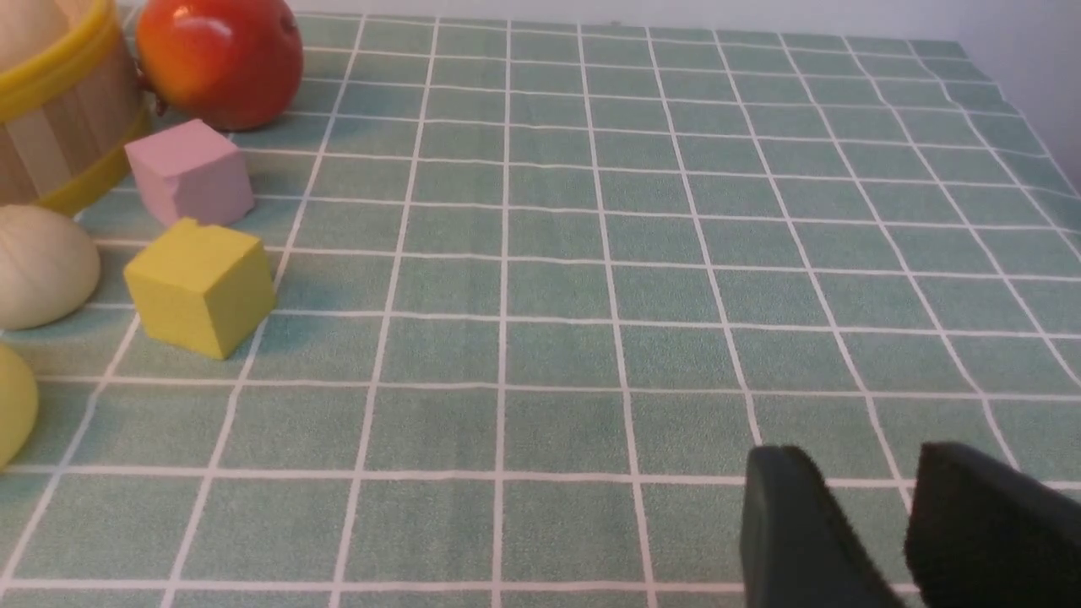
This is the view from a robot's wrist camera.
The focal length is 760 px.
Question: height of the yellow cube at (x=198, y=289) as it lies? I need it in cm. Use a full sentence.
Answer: As it sits, the yellow cube at (x=198, y=289) is 3.6 cm tall.

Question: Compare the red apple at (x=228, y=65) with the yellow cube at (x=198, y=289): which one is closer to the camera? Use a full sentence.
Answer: Comparing the red apple at (x=228, y=65) with the yellow cube at (x=198, y=289), the nearer to the camera is the yellow cube.

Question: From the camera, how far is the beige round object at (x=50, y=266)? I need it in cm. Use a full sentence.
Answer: From where the picture was taken, the beige round object at (x=50, y=266) is about 28.5 cm away.

